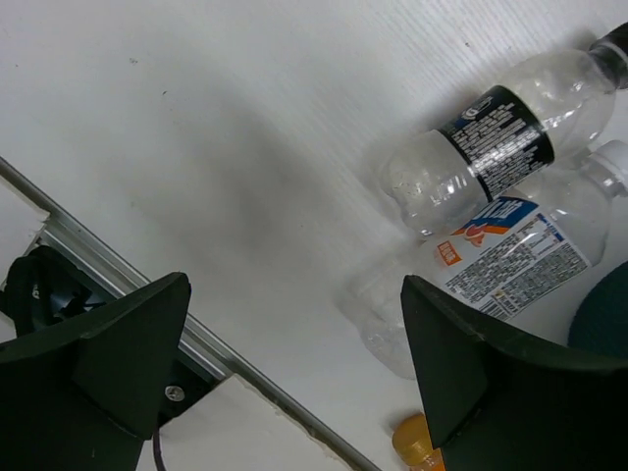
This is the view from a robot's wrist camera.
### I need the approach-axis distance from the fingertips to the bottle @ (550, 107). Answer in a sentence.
I'd say 9.9 centimeters.

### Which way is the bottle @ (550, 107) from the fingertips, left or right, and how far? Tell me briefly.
About 13.2 centimeters right, I think.

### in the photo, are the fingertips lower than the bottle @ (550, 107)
Yes.

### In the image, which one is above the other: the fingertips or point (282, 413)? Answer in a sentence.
The fingertips appear above point (282, 413) in the image.

